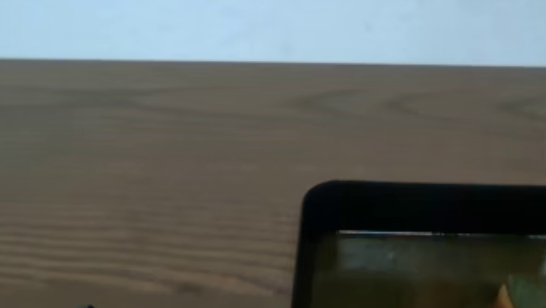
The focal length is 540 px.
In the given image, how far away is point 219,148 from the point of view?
455mm

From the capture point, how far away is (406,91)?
1.734 ft

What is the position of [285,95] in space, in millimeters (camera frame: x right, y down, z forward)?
(13, -58, 533)

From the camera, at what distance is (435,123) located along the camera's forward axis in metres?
0.476

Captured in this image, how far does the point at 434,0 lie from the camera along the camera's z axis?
1.741 feet

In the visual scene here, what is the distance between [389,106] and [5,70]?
41.3 centimetres

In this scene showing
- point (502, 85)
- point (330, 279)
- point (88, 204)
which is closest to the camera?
point (330, 279)

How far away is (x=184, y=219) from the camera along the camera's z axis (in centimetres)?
38.1

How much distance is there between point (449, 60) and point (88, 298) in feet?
1.395

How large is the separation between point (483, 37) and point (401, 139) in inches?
7.21

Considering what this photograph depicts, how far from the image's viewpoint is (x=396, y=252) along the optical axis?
33.8 cm

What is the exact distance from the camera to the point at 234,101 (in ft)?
1.715

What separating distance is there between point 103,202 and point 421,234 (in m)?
0.226

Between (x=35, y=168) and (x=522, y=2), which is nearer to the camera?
(x=35, y=168)

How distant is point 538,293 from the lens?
28.1 cm

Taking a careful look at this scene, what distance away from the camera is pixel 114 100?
534 millimetres

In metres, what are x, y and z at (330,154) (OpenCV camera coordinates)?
(0.048, 0.001, 0.442)

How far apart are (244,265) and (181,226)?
0.059 meters

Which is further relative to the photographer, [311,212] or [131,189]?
[131,189]

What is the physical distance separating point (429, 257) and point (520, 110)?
236 mm

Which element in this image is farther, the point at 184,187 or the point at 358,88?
the point at 358,88

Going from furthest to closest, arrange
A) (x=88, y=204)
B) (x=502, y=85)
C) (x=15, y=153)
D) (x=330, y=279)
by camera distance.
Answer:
(x=502, y=85), (x=15, y=153), (x=88, y=204), (x=330, y=279)

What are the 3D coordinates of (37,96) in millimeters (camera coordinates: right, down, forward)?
(-230, -56, 546)
